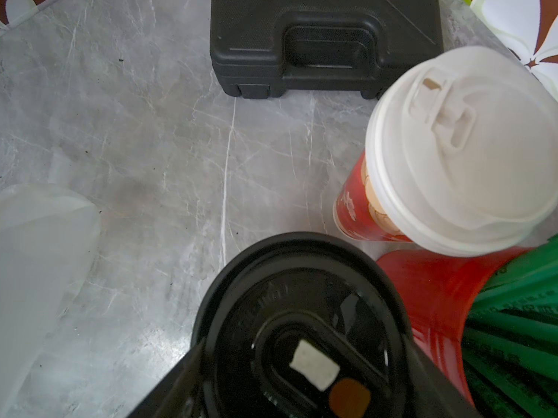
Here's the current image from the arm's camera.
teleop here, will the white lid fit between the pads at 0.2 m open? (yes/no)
yes
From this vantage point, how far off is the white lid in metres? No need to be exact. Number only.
0.11
